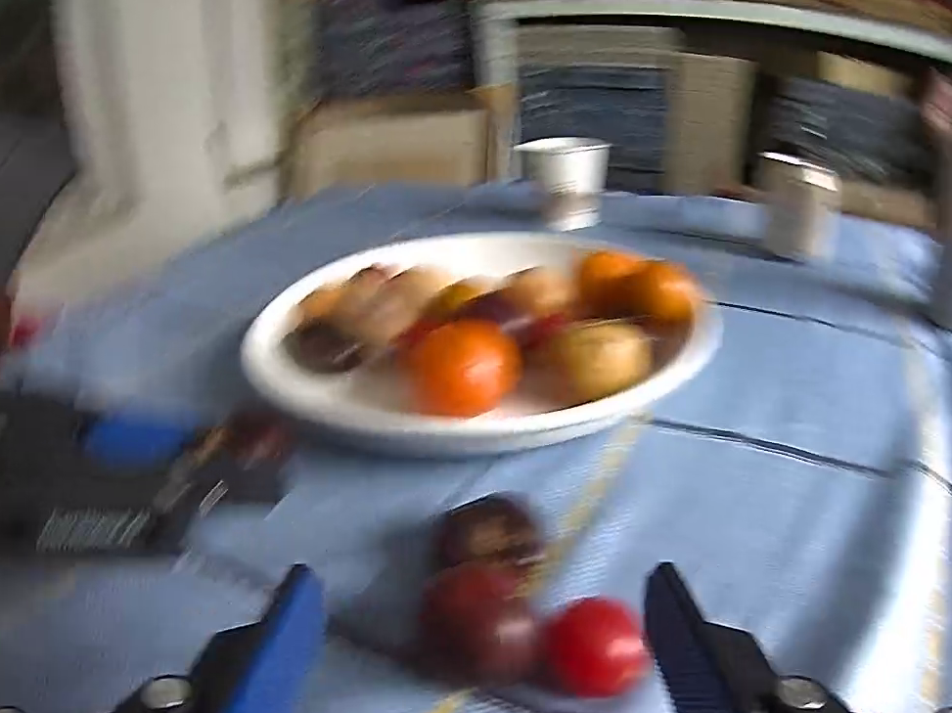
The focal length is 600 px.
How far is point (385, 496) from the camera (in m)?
0.250
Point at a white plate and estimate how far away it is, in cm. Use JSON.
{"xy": [533, 426], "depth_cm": 22.7}
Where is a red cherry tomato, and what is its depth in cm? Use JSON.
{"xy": [593, 643], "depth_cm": 15.9}
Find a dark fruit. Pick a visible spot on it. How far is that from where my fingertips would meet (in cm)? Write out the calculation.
Where the fingertips would meet: at (491, 586), depth ~ 12.9 cm
Dark fruit: at (479, 625), depth ~ 15.8 cm
Ahead = object depth - fingertip depth = 15.8 - 12.9 = 2.9 cm
Right of the fingertips ~ -0.3 cm
Down from the fingertips ~ 1.9 cm
Total distance = sqrt(ahead**2 + right**2 + down**2) = sqrt(2.9**2 + (-0.3)**2 + 1.9**2) = 3.5 cm
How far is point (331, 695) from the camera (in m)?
0.169
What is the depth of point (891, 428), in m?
0.265
